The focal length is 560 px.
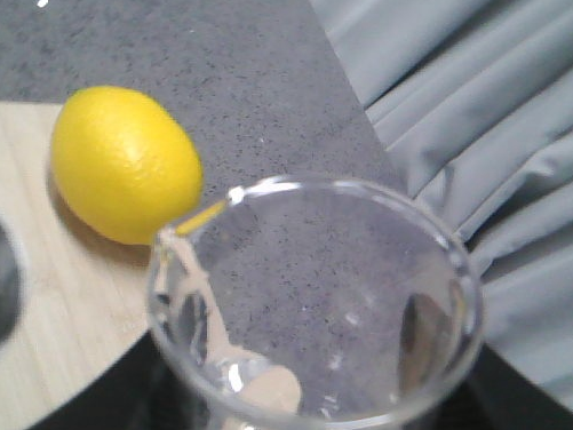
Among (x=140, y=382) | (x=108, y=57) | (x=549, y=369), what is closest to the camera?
(x=140, y=382)

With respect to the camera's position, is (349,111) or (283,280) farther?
(349,111)

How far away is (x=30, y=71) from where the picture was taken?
347 mm

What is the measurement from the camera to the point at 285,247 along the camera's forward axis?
0.101 metres

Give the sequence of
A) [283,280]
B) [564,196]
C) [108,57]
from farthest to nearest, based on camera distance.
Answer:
[564,196] → [108,57] → [283,280]

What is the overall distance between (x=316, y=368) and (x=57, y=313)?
0.187 metres

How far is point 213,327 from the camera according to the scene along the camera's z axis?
10.3cm

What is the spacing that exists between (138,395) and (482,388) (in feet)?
0.157

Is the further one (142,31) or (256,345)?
(142,31)

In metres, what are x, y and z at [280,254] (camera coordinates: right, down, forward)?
(-0.001, 0.007, 0.102)

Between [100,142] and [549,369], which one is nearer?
[100,142]

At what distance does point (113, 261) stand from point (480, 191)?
1.213 ft

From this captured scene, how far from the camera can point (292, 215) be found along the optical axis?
98 millimetres

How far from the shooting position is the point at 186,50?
46.0 cm

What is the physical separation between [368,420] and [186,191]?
0.222 m

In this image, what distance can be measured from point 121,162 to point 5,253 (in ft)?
0.490

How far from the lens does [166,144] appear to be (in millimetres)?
273

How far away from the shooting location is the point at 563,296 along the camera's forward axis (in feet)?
1.680

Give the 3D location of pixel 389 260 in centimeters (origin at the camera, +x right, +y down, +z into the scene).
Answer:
(1.8, 0.8, 9.8)

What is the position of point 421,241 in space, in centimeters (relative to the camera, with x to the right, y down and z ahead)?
(2.2, 0.4, 9.1)

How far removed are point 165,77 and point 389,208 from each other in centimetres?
36.7

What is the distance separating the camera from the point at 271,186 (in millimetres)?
95

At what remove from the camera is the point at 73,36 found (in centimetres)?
38.5
